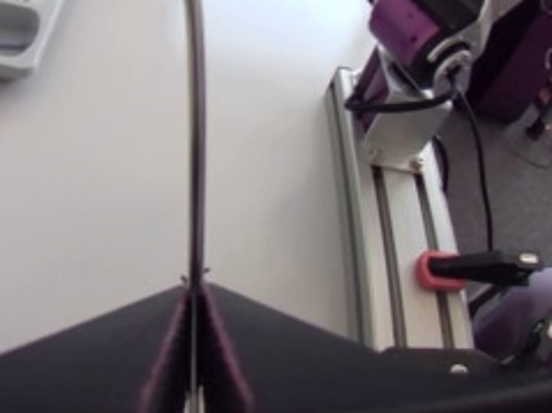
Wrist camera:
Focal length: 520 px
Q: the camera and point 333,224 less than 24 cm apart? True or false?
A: False.
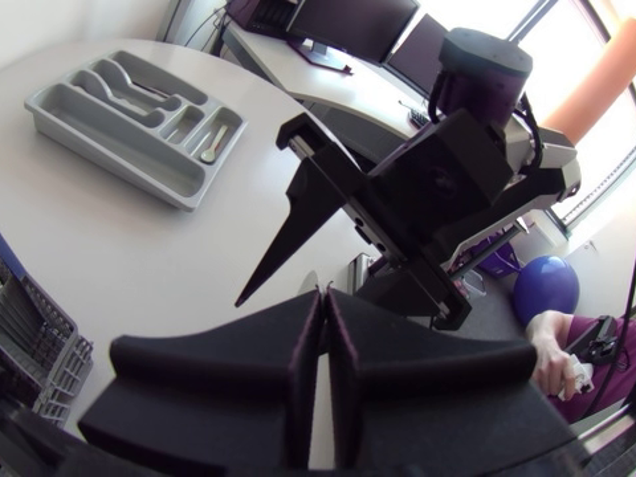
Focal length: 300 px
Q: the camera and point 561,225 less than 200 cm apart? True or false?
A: False.
